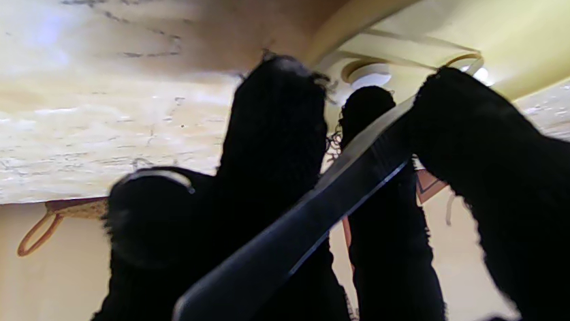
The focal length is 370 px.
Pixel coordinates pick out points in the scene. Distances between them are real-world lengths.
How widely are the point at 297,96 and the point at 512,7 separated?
0.058 metres

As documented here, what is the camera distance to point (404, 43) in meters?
0.096

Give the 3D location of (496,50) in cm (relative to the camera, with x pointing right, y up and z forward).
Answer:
(6.5, 3.4, 10.6)

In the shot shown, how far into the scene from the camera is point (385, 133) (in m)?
0.090

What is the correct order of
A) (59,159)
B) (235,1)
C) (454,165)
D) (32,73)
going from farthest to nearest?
(59,159)
(32,73)
(235,1)
(454,165)

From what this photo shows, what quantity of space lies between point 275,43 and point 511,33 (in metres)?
0.069

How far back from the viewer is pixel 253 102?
0.085m

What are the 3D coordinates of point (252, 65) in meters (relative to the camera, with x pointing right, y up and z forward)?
(-0.010, 0.033, 0.127)

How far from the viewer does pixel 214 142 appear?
0.707 ft

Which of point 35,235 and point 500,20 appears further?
point 35,235

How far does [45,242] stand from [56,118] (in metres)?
0.197

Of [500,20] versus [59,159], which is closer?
[500,20]

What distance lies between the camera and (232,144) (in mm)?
83

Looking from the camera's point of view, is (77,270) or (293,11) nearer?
(293,11)

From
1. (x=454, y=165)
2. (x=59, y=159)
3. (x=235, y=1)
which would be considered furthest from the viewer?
(x=59, y=159)

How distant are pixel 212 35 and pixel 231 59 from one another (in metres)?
0.016

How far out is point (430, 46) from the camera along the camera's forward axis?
0.099 m

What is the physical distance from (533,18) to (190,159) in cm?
20.4

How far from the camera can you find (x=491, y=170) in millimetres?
63

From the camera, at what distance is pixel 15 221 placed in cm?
30.9

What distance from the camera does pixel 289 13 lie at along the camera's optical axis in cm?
10.0

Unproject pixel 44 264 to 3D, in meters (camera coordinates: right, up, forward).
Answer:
(-0.179, -0.077, 0.306)
